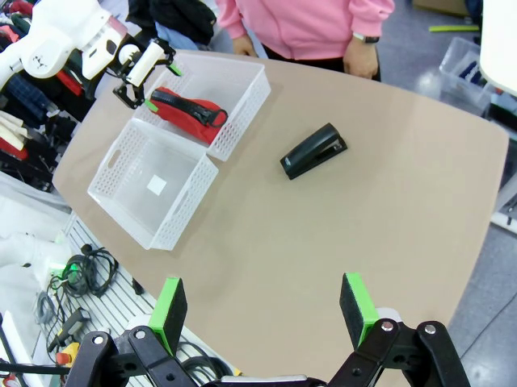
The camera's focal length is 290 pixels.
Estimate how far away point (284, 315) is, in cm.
45.0
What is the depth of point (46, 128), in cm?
288.2
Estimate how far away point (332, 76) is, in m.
0.568
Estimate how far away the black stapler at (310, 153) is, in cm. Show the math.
Actual size ~ 11.0 cm
Edges: (285, 170), (339, 134)
Size in pixels = sqrt((339 - 285)**2 + (170 - 134)**2) = 65 px
Depth = focal length * actual size / size in pixels = 290 * 11.0 / 65 = 49.1 cm
